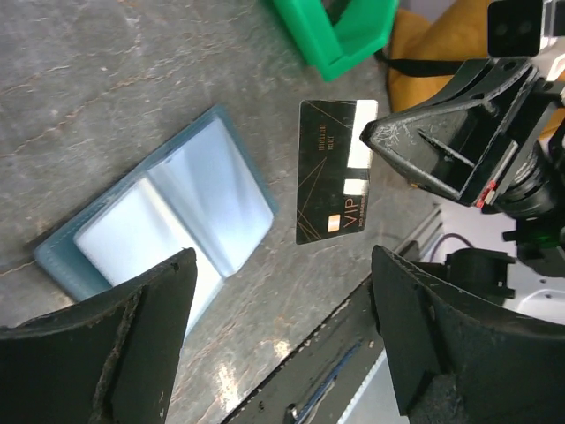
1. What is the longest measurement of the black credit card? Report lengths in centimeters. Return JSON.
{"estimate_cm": 8.2}
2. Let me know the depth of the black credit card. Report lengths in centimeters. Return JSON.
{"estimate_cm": 20.2}
